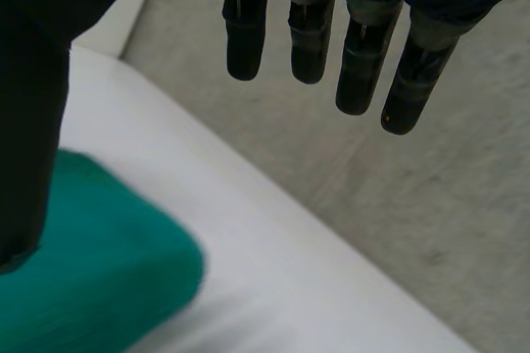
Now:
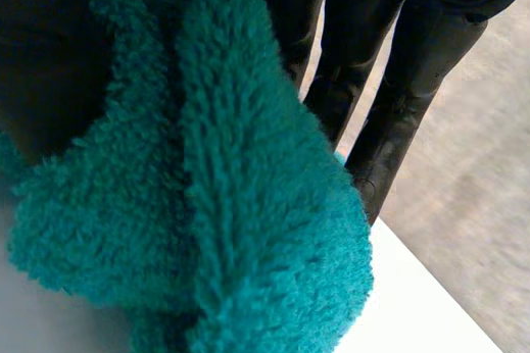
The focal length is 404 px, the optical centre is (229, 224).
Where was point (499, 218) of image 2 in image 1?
[381, 187]
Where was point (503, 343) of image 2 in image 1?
[400, 280]
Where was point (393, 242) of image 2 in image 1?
[307, 221]
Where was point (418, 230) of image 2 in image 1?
[327, 206]
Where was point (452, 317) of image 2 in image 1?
[354, 270]
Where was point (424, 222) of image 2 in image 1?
[330, 200]
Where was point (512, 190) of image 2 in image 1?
[386, 164]
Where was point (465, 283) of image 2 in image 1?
[367, 240]
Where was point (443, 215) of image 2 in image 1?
[343, 192]
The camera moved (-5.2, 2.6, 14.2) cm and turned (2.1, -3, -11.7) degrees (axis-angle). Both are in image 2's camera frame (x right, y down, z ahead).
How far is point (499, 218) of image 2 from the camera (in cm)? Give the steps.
Same point in image 1: (381, 187)
Lens distortion: small
Without the rotation = (381, 187) rotated by (-2.1, 3, 11.7) degrees = (408, 236)
Parallax in x = 408 - 499 = -91 px
Pixels from centre = 408 - 229 = 179 px
Depth = (focal length * move right - pixels from centre * move ahead) / parallax = (404 * (-5.2) - 179 * 14.2) / (-91) = (-2100.8 - 2541.8) / (-91) = -4642.6 / (-91) = 51.0 cm
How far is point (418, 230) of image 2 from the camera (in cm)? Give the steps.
Same point in image 1: (327, 206)
Lens distortion: small
Without the rotation = (327, 206) rotated by (-2.1, 3, 11.7) degrees = (350, 243)
Parallax in x = 350 - 418 = -68 px
Pixels from centre = 350 - 229 = 121 px
Depth = (focal length * move right - pixels from centre * move ahead) / parallax = (404 * (-5.2) - 121 * 14.2) / (-68) = (-2100.8 - 1718.2) / (-68) = -3819 / (-68) = 56.2 cm
